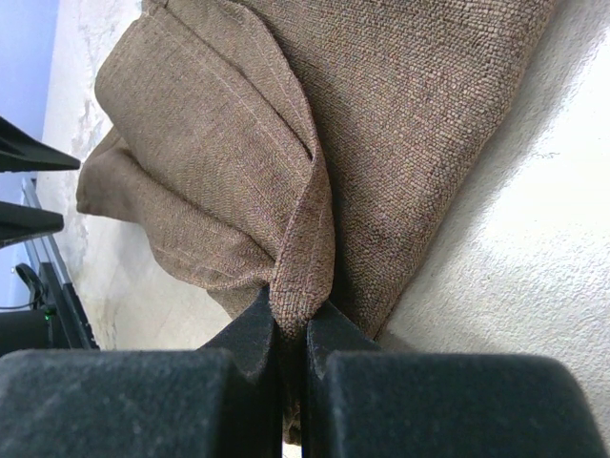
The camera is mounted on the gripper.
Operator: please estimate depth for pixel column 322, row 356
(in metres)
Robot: approx. 0.072 m
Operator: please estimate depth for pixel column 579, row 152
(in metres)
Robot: approx. 0.095 m
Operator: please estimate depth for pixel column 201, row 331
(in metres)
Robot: approx. 0.215 m
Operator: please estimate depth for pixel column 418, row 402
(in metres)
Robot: approx. 0.031 m
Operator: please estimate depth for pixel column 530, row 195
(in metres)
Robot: approx. 0.102 m
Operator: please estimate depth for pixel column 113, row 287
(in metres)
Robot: approx. 0.316 m
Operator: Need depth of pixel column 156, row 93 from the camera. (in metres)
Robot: approx. 0.215 m
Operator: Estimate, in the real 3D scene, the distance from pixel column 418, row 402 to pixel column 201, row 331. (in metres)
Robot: approx. 0.199 m
